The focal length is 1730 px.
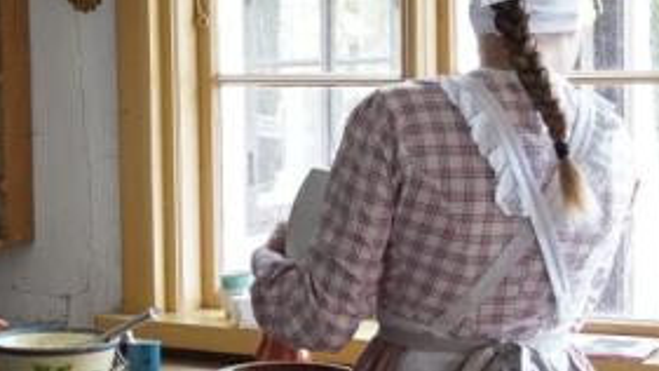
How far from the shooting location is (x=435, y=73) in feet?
11.0

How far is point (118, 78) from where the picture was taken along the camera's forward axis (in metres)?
3.58

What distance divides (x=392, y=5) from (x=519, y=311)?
119 centimetres

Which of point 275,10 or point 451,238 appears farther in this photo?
point 275,10

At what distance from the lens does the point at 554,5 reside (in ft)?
7.52

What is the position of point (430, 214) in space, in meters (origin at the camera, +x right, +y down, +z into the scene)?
(0.13, 0.04, 2.28)

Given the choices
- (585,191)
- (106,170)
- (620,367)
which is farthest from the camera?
(106,170)

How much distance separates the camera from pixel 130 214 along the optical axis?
142 inches

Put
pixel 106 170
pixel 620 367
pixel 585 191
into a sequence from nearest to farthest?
pixel 585 191 < pixel 620 367 < pixel 106 170

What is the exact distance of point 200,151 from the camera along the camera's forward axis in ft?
11.9

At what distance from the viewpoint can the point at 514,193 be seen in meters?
2.26

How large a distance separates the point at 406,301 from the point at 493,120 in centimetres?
28

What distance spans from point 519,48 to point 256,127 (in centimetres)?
139

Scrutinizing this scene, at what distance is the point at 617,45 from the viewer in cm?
320

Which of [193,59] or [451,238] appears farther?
[193,59]

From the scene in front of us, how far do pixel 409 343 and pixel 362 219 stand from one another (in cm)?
21

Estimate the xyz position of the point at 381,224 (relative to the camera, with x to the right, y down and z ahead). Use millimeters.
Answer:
(67, 51, 2293)

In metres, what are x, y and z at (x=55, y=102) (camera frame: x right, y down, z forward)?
(-0.59, -0.18, 3.68)

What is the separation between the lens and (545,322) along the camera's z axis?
2.36m

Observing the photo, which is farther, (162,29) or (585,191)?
(162,29)

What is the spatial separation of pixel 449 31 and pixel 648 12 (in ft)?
1.25

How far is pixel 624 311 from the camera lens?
3248mm

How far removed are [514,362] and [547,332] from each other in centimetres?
8
